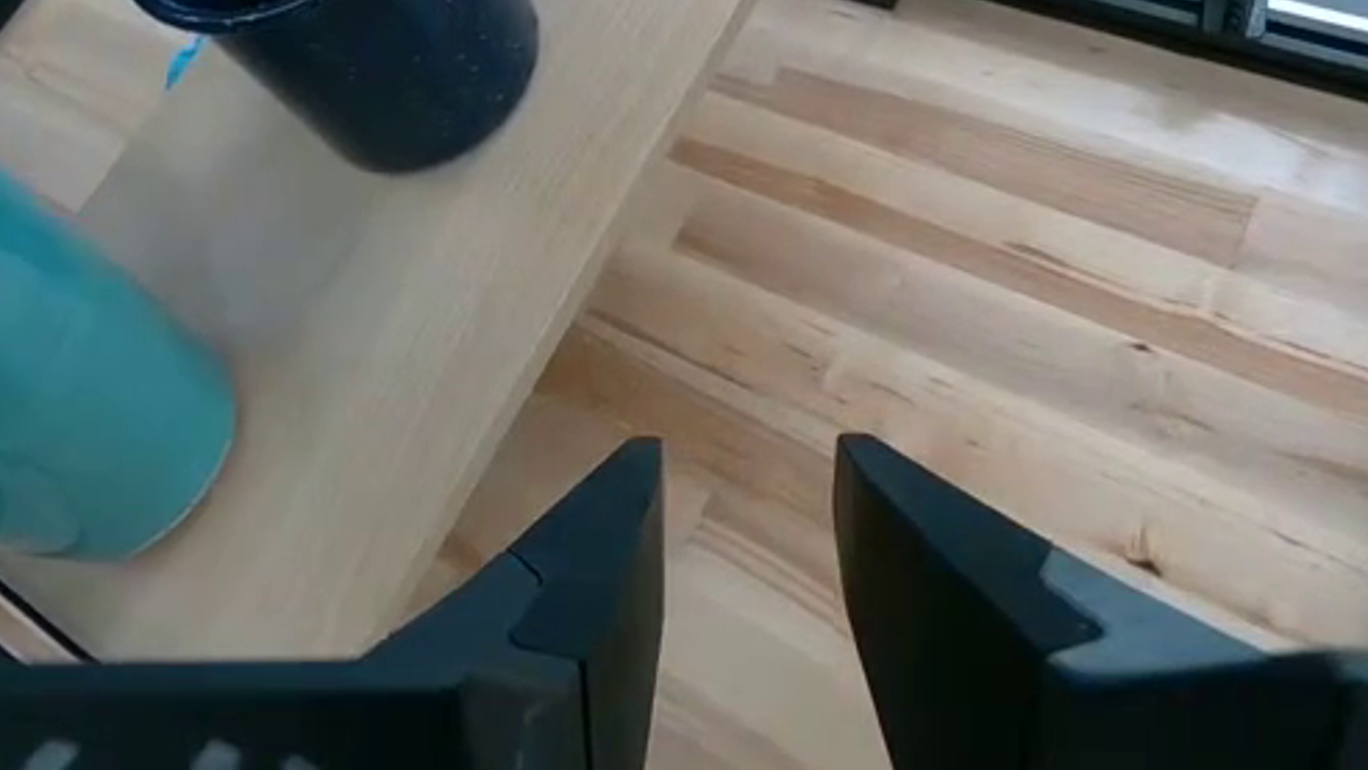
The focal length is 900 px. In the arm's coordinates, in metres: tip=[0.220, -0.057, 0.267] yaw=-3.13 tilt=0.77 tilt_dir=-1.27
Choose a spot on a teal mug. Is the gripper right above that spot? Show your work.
Teal mug: pixel (4, 404)
Spot straight below the gripper: (884, 614)
Error right in the image ≈ -0.189 m
Error up in the image ≈ 0.035 m
Image right, in the arm's axes = (cos(yaw), sin(yaw)) = (cos(-3.13), sin(-3.13)) = (-1.000, -0.012)
Image up, in the arm's axes = (-sin(yaw), cos(yaw)) = (0.012, -1.000)
Move = error right * image right + error up * image up = -0.189 * (-1.000, -0.012) + 0.035 * (0.012, -1.000) = (0.189, -0.033) m
Goal = tip + move = (0.220, -0.057) + (0.189, -0.033) = (0.409, -0.090) m
Length of the move = sqrt(0.189^2 + (-0.033)^2) = 0.192 m
Lined up (within 0.02 m)? 0.192 >= 0.02, so no
